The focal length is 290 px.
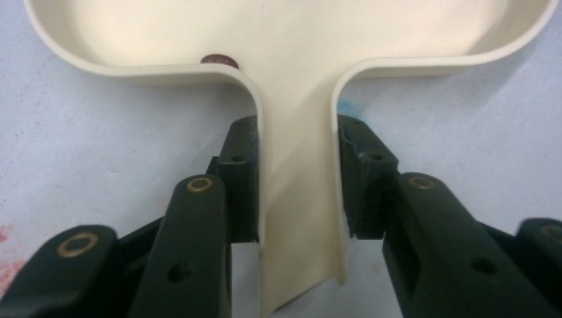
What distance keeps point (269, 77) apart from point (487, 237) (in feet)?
0.25

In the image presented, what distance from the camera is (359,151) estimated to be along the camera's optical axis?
7.0cm

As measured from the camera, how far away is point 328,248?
0.10 m

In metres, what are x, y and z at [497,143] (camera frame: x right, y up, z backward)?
(0.082, 0.006, -0.106)

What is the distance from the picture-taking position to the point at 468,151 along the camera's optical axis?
107 mm

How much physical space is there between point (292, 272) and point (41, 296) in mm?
71

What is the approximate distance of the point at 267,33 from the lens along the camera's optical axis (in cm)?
10.0

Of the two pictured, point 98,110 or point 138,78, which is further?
point 98,110

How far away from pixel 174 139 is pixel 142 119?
1.5 centimetres

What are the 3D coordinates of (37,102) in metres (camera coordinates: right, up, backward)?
(-0.095, 0.022, -0.112)

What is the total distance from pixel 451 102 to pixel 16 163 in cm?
16.9

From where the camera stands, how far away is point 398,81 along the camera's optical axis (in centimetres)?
10.7

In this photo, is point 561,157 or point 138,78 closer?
point 138,78

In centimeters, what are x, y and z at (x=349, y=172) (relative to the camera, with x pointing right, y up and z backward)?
(1.9, -0.4, -7.7)

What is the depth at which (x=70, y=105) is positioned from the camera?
112 mm

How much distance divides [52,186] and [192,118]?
2.39 inches

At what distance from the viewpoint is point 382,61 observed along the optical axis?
82mm

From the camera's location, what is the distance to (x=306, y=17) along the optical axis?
3.92 inches

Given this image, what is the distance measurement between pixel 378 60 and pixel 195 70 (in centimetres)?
5.2

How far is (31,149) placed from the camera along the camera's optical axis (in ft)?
0.36
